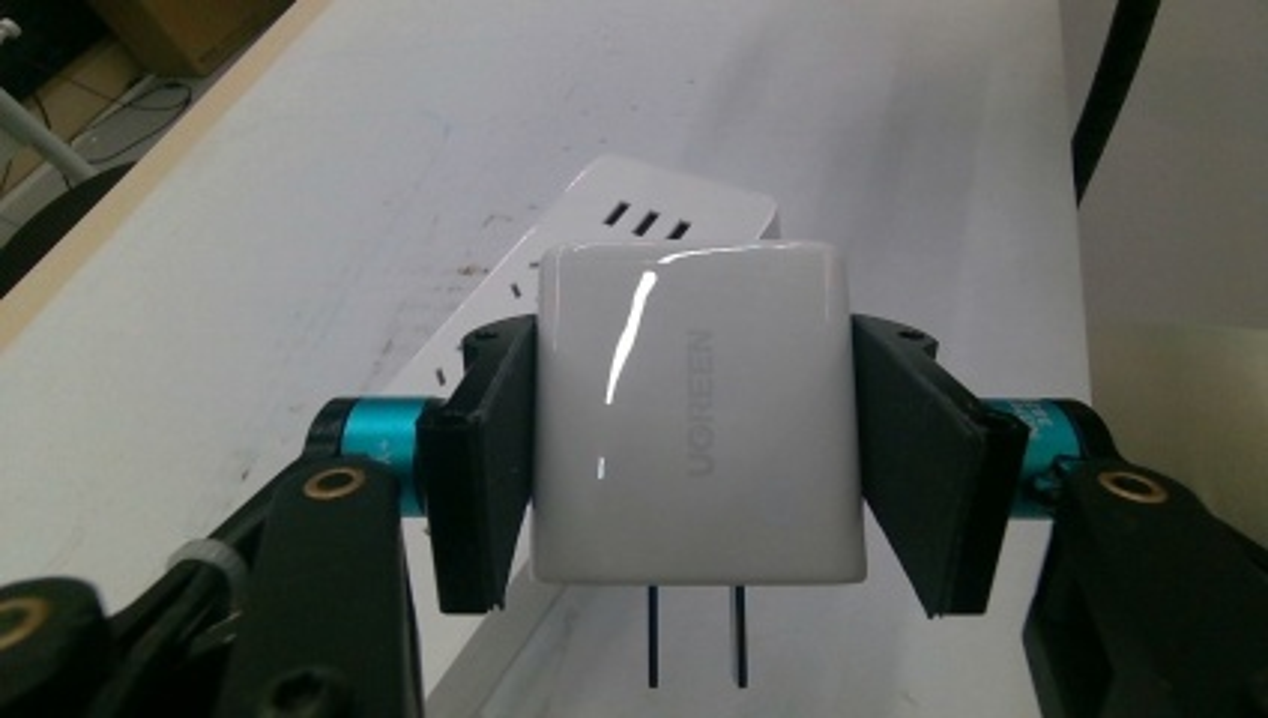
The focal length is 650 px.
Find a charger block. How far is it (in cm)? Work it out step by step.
Position in the image: (698, 471)
Edge pixels: (698, 249), (698, 581)
Size in pixels = 581 − 249 = 332 px
Actual size ≈ 4.2 cm
Distance from the camera = focal length × actual size ÷ size in pixels = 650 × 4.2 ÷ 332 = 8.2 cm
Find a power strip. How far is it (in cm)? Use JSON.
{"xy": [626, 201], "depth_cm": 25.3}
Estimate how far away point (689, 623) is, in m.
0.190
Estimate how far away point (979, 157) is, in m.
0.265
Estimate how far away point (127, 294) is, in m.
0.354
